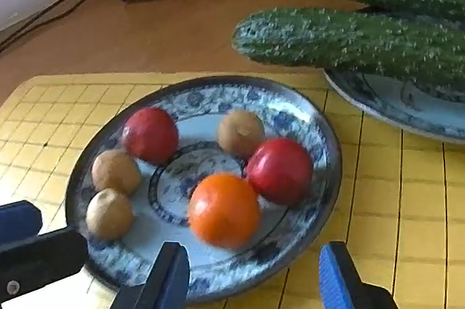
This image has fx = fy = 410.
(1) Quick check: width of the orange fruit, in centimetres? Round it.
Solution: 3
(2) Quick check: width of the red apple located at (279, 171), in centimetres? Round it.
Solution: 3
(3) Check which of the blue-patterned plate located at (198, 105) and the orange fruit is farther from the camera.
Solution: blue-patterned plate
